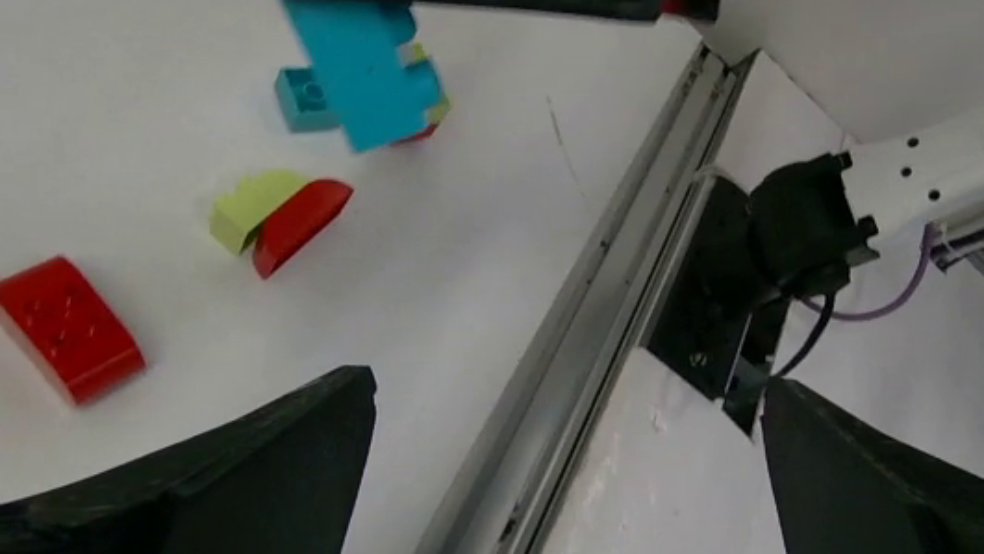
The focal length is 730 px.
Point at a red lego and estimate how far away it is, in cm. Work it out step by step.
Position in the image: (63, 325)
Endpoints: (21, 273), (112, 387)
Apparent size = sqrt((112 - 21)^2 + (387 - 273)^2) = 146 px
Real size ≈ 6.0 cm
Depth = focal length * real size / apparent size = 730 * 6.0 / 146 = 30.0 cm
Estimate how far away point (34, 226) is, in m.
0.34
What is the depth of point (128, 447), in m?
0.33
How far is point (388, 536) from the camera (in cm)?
38.6
